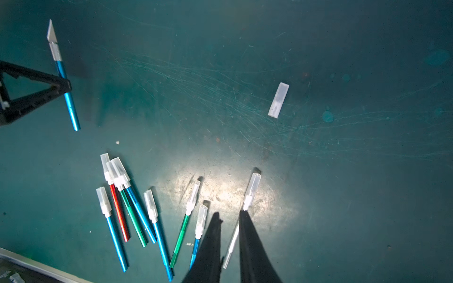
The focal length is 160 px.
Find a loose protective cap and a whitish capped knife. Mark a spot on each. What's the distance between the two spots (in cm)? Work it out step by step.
Loose protective cap: pixel (278, 100), depth: about 19.8 cm
Whitish capped knife: pixel (253, 189), depth: about 21.6 cm
Offset across the image: about 11.2 cm
Depth offset = 21.6 - 19.8 = 1.8 cm
Distance = sqrt(offset across the image^2 + depth offset^2) = sqrt(11.2^2 + 1.8^2) = 11.3 cm
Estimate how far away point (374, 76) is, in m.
0.179
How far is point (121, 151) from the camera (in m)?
0.256
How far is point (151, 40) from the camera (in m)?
0.226
